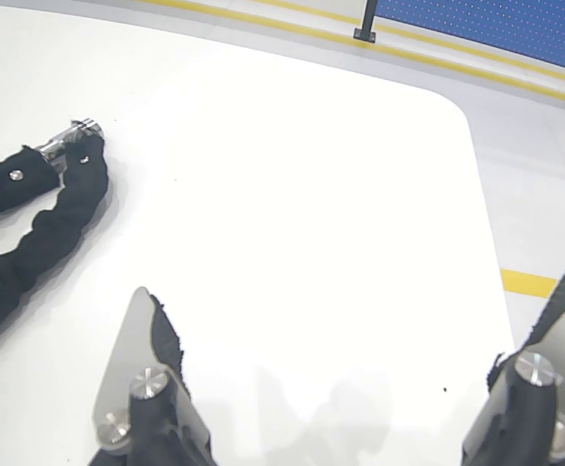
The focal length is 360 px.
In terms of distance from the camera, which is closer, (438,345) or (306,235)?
(438,345)

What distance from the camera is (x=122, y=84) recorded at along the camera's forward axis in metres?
0.38

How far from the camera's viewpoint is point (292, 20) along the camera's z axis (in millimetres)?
2202

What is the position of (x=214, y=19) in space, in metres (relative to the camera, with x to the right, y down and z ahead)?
(-0.370, -1.195, 2.185)

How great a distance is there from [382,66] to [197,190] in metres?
2.03

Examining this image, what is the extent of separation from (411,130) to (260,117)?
0.505ft

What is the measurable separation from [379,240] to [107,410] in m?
0.23

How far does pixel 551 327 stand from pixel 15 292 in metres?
0.26

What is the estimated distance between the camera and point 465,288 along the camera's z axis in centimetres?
25.0

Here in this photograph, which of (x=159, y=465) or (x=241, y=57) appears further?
(x=241, y=57)

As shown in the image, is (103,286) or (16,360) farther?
(103,286)

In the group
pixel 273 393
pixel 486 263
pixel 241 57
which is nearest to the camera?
pixel 273 393

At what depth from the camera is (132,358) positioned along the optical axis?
9.4 centimetres

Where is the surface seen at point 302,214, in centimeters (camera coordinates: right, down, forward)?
(1.7, -1.4, 28.8)

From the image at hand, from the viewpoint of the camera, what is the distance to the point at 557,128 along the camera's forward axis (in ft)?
5.77

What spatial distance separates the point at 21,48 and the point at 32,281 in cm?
29.8

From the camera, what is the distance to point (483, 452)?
6.0 cm

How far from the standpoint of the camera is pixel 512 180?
4.817 ft

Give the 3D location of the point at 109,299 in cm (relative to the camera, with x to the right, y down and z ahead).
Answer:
(-10.6, 4.2, 23.6)

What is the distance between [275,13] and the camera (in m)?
2.23

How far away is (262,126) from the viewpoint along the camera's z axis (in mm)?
355

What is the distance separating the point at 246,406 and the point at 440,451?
0.371 ft

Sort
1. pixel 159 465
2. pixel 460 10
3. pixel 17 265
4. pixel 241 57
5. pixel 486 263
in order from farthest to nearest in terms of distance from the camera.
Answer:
1. pixel 460 10
2. pixel 241 57
3. pixel 486 263
4. pixel 17 265
5. pixel 159 465
